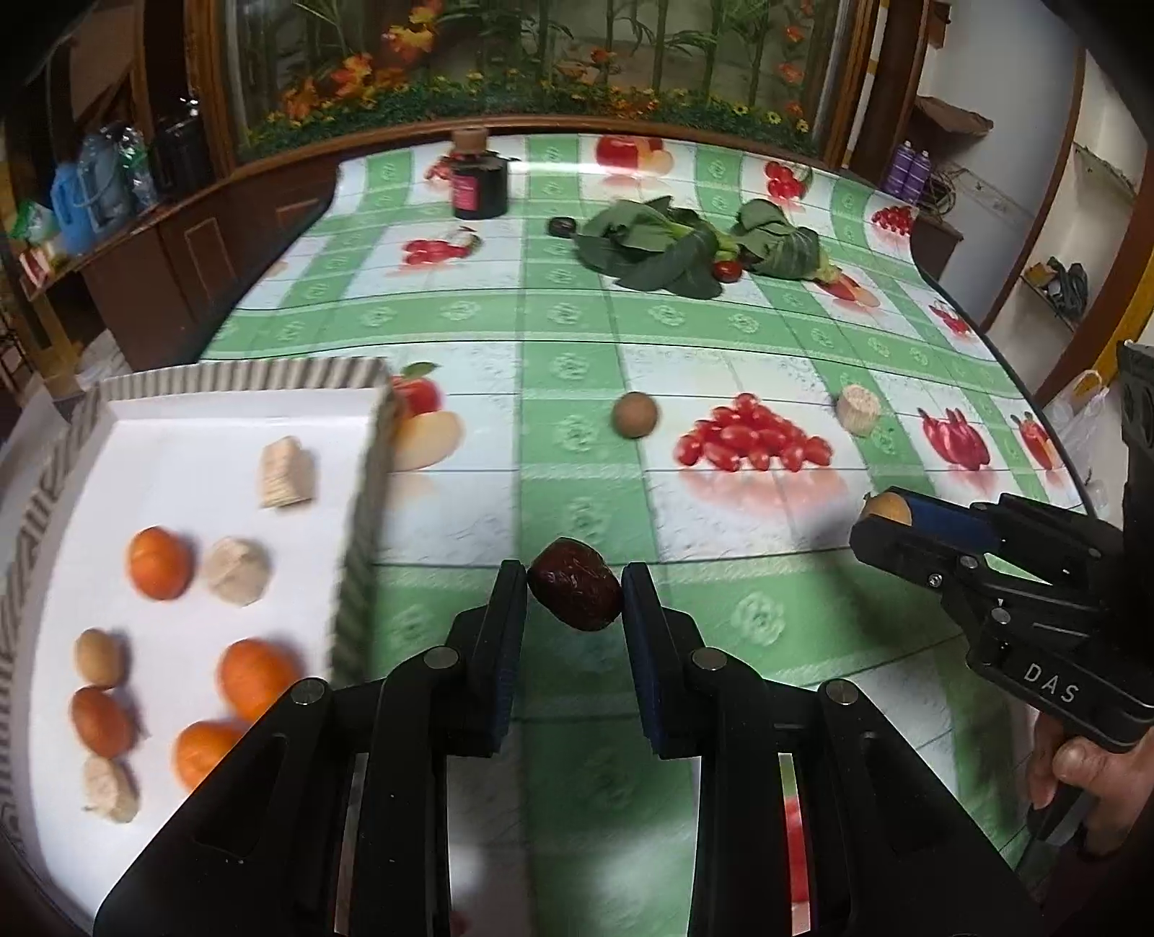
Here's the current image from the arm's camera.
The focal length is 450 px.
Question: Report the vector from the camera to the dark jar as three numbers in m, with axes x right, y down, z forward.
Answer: (-0.083, -0.260, 0.338)

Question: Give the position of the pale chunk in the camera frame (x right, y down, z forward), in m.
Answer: (0.165, -0.035, 0.216)

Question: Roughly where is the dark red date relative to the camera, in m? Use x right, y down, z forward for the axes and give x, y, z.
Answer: (0.001, 0.030, 0.114)

